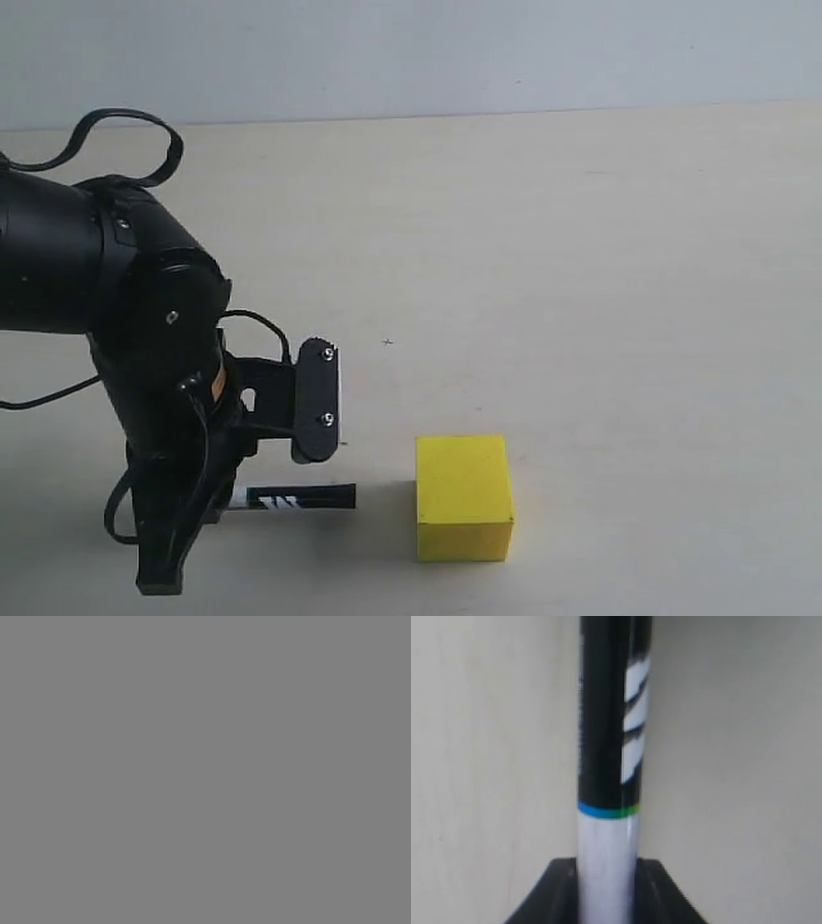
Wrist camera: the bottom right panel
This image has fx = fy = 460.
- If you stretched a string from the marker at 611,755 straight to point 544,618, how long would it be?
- I get 4.3 cm.
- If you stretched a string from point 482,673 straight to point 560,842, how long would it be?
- I get 5.5 cm.
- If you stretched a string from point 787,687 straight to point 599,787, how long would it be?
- I get 5.8 cm.
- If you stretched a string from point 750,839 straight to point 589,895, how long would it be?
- I get 6.0 cm.
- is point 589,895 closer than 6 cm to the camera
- No.
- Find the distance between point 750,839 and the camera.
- Somewhere near 13.8 cm.
